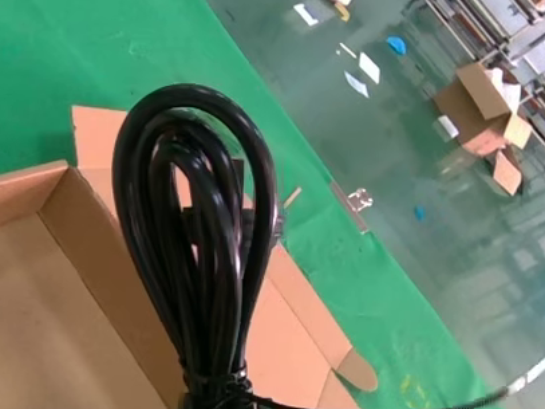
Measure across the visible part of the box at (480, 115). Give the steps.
Real size ≈ 57.4 cm
Endpoints: (452, 81), (504, 145)
Size in pixels = √((504 - 452)² + (145 - 81)²) = 82 px
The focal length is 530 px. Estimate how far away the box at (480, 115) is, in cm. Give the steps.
Depth = focal length · real size / size in pixels = 530 · 57.4 / 82 = 371.0 cm
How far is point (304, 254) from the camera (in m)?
0.534
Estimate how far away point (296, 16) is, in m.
3.143
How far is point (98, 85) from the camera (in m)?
0.469
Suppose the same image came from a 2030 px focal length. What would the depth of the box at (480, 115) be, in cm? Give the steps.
Depth = focal length · real size / size in pixels = 2030 · 57.4 / 82 = 1421.0 cm
